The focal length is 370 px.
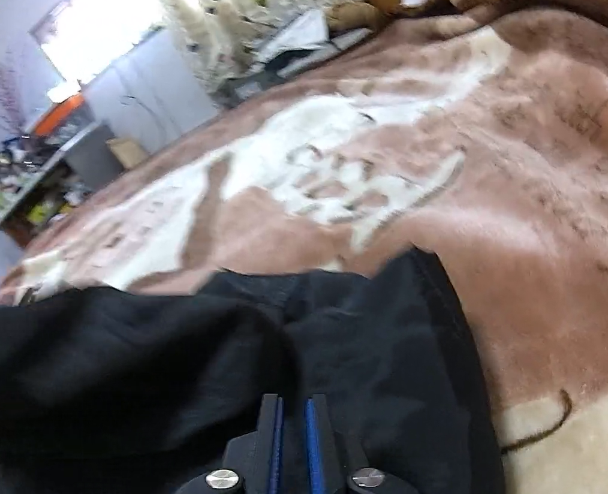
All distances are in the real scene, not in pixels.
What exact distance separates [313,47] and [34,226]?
1641 mm

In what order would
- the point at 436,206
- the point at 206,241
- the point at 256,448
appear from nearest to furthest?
the point at 256,448
the point at 436,206
the point at 206,241

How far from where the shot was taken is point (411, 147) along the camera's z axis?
41.6cm

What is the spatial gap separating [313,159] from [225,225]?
152mm

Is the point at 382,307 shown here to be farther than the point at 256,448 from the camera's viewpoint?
Yes

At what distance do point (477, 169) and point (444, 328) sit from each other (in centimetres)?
22.6

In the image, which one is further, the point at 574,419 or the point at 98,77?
the point at 98,77

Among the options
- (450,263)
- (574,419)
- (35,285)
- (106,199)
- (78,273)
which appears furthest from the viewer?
(106,199)

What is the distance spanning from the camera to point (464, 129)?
39.0 centimetres

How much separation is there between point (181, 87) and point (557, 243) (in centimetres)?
179.1

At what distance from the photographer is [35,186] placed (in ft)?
4.979

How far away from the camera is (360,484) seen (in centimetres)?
6.6

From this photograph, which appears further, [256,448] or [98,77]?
[98,77]

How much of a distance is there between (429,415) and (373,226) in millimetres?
216

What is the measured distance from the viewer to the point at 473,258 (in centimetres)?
24.8

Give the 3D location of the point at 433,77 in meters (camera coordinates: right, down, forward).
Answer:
(0.218, -0.298, 0.562)

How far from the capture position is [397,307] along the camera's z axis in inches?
6.83

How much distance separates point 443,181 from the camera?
340 mm

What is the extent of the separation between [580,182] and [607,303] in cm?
12.9

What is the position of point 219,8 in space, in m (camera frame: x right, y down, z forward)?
(-0.349, -1.076, 1.359)

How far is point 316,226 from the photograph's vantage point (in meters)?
0.374

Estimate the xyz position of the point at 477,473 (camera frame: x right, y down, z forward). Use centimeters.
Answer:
(7.1, 8.6, 11.5)

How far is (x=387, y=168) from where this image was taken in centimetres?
40.2
